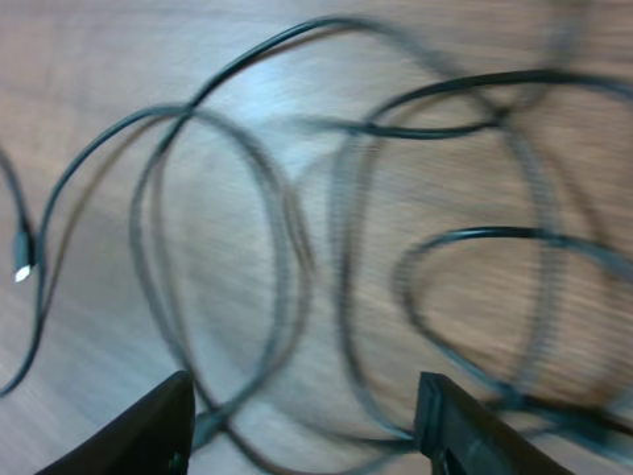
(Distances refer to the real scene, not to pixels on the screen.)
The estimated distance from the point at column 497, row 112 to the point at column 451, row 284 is 64mm.
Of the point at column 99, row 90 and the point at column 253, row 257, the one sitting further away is the point at column 99, row 90.
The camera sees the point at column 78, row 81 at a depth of 256mm.
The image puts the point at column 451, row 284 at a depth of 160mm.
